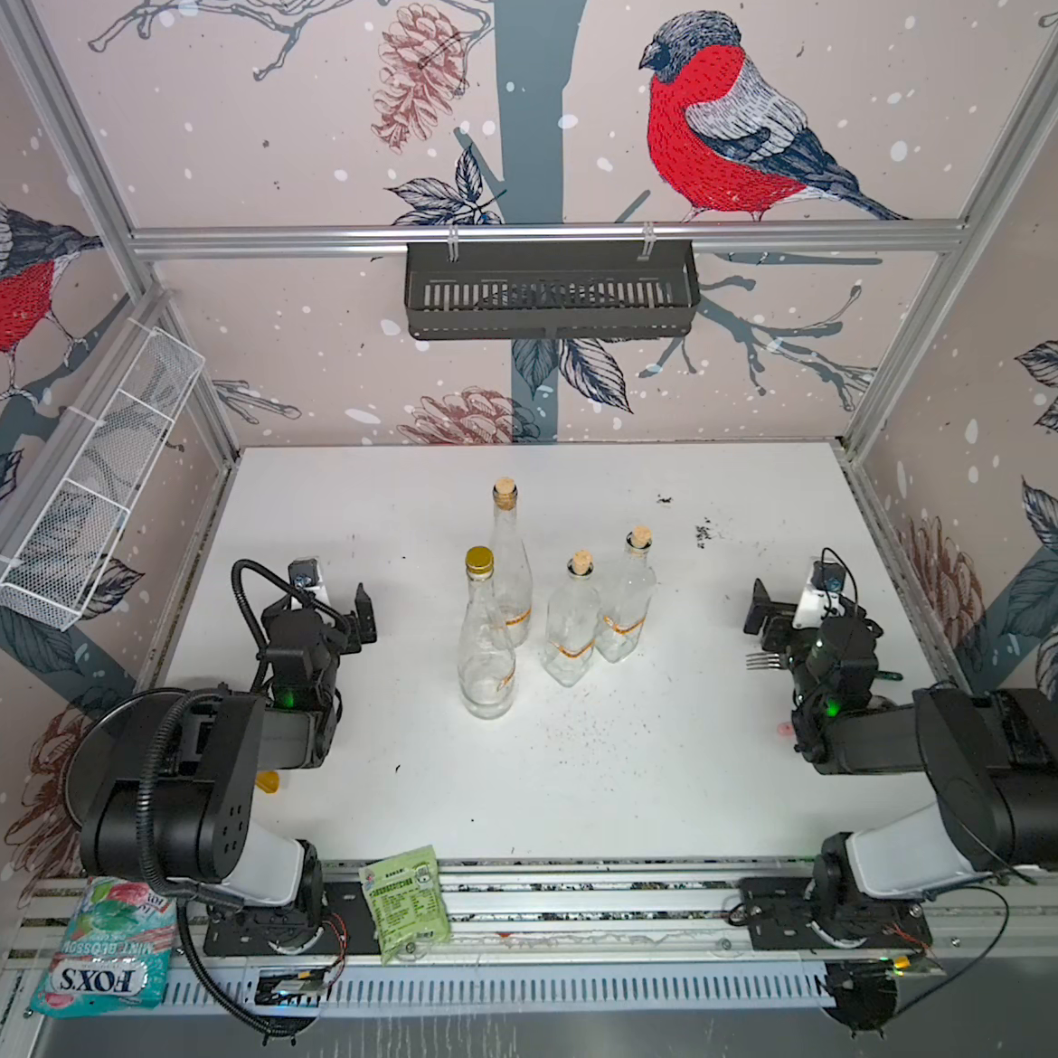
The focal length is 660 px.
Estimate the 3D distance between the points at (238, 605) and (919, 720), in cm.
62.8
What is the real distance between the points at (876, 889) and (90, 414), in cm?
99.2
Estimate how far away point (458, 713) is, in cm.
90.6
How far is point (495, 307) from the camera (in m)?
1.067
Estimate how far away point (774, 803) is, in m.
0.843
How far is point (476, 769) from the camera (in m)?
0.865
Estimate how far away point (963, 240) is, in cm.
93.5
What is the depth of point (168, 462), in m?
1.114
